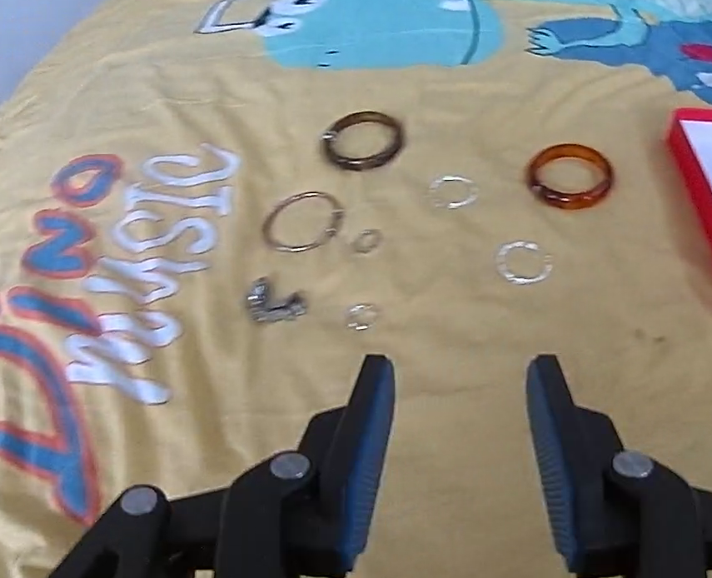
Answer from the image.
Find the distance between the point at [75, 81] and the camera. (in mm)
693 mm.
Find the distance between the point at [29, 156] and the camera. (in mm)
579 mm.
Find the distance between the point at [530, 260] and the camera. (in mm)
364 mm.
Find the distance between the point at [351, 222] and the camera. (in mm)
420 mm.
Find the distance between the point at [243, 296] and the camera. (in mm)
385 mm.
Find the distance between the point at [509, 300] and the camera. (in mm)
348 mm.
